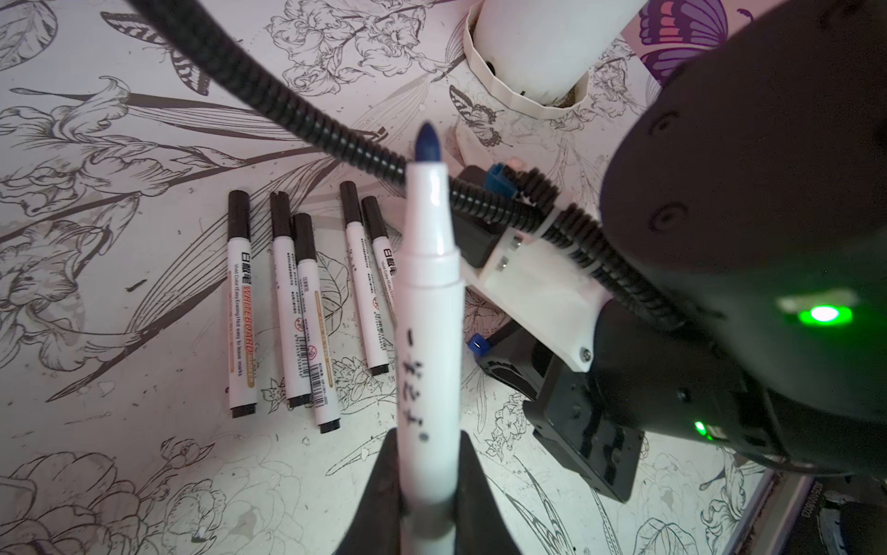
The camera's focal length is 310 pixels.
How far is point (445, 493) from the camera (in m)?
0.07
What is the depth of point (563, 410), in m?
0.13
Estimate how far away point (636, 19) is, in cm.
50.1
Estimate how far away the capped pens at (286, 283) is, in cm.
19.7
